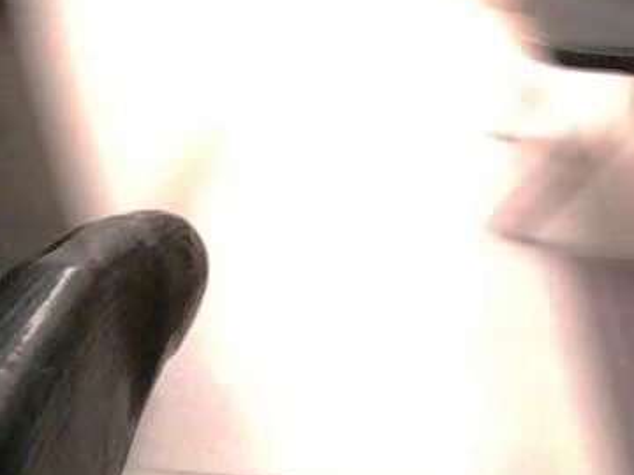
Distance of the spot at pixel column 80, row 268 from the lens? 0.077 m
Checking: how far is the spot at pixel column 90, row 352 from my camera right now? 0.074 m
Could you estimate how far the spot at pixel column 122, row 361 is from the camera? 0.083 m
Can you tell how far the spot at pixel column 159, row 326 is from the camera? 0.096 m
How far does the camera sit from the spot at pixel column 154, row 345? 0.094 m
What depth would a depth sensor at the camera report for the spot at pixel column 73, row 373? 0.070 m
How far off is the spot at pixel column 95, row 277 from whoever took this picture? 0.077 m
